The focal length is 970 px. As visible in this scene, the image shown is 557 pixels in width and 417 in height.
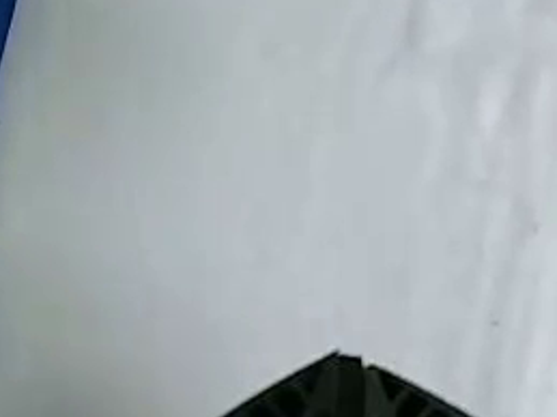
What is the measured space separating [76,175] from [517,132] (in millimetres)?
99

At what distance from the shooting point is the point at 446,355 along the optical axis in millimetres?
211

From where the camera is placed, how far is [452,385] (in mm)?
211

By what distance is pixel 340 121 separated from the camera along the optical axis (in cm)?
21.0

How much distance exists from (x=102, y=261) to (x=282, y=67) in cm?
6.1

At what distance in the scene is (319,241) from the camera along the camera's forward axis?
21.5 cm

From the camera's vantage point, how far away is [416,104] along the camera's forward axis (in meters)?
0.206

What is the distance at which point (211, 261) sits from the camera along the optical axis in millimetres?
222

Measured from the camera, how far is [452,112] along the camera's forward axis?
0.204 meters

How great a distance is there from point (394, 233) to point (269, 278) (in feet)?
0.099

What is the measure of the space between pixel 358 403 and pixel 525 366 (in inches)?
3.62

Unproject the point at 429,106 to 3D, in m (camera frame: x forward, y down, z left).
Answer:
(0.205, -0.022, -0.032)

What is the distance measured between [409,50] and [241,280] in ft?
0.208

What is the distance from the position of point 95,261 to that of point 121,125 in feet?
0.104

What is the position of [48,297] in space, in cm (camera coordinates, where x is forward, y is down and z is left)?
(23.3, 2.1, 5.3)

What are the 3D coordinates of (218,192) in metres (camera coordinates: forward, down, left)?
(0.220, -0.004, 0.013)

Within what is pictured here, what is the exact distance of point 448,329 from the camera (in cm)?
21.0

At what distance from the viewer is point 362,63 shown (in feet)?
0.681
